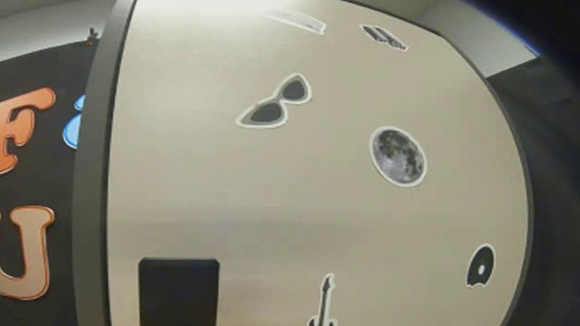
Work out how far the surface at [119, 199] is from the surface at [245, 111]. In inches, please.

4.0 in

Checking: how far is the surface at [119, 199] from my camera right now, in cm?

15.3 cm

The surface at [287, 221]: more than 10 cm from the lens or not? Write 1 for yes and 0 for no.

1

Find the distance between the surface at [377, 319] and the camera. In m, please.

0.189 m

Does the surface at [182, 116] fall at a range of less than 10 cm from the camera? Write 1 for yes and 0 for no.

0

